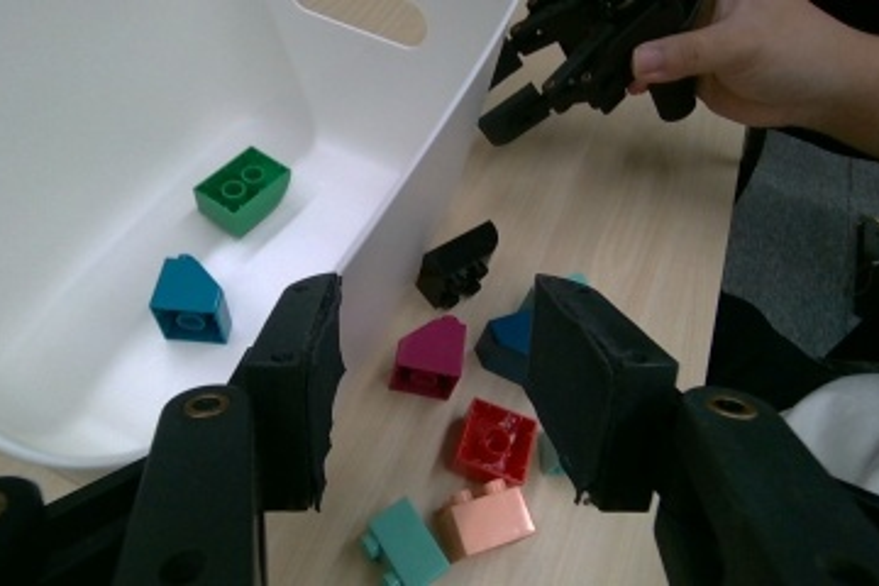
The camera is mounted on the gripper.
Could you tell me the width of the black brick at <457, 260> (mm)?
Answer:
Roughly 46 millimeters.
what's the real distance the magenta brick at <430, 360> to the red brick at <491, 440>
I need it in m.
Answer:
Just about 0.048 meters.
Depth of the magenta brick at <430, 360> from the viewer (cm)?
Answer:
I'd say 25.1 centimeters.
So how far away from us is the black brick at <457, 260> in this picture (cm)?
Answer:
Depth: 28.4 centimeters.
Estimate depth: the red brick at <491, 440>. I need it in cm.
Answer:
It's about 25.1 centimeters away.
